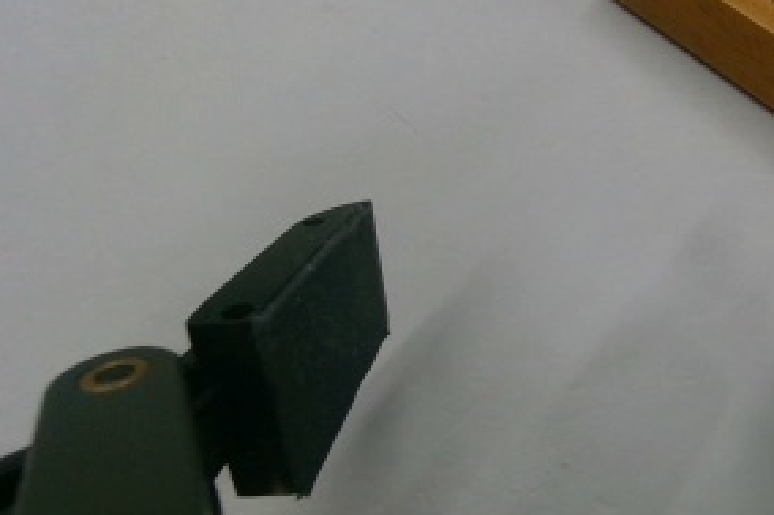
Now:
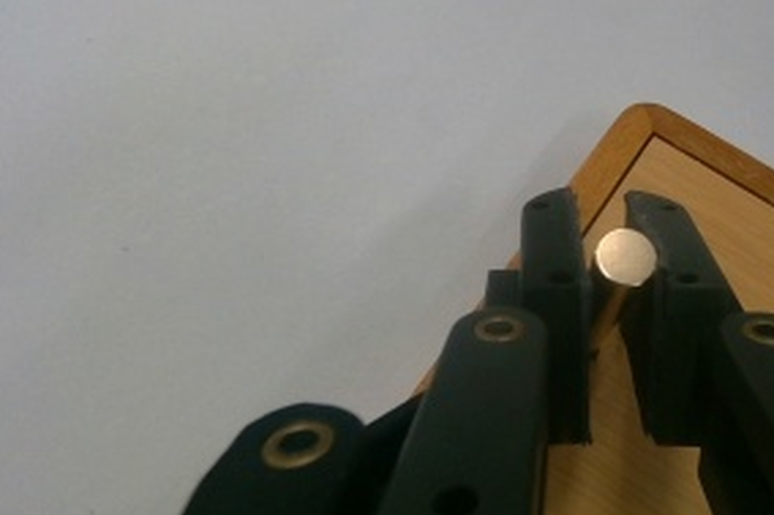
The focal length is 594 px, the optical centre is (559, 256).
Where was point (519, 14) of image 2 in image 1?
out of view
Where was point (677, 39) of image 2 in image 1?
out of view
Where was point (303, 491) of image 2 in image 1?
on the gripper
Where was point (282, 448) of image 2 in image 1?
on the gripper
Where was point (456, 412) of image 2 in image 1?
on the gripper
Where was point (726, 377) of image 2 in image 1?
on the gripper
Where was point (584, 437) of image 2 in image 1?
on the gripper
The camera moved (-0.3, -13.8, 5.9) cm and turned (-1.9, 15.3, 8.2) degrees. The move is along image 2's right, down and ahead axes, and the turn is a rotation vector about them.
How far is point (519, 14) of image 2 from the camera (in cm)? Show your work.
Same point in image 1: out of view, so can't triangulate
Estimated depth ≈ 17.1 cm
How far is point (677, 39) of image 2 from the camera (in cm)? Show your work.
Same point in image 1: out of view, so can't triangulate
Estimated depth ≈ 18.0 cm
